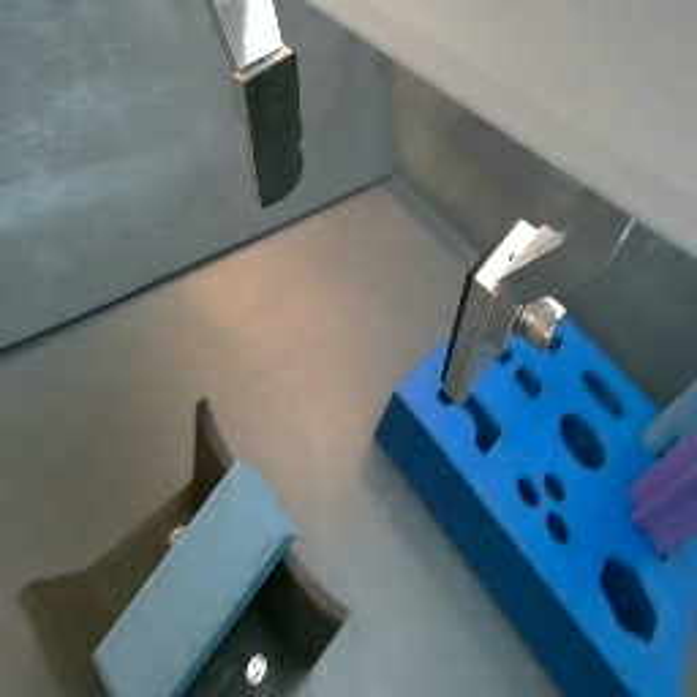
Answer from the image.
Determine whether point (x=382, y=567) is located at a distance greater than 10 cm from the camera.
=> Yep.
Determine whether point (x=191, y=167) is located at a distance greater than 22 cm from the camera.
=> Yep.
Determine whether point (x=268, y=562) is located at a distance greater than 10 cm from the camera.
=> Yep.
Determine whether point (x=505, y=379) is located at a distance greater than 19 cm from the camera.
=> Yep.
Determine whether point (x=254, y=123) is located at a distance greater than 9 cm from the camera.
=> Yep.
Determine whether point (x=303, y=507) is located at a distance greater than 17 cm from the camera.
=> Yep.
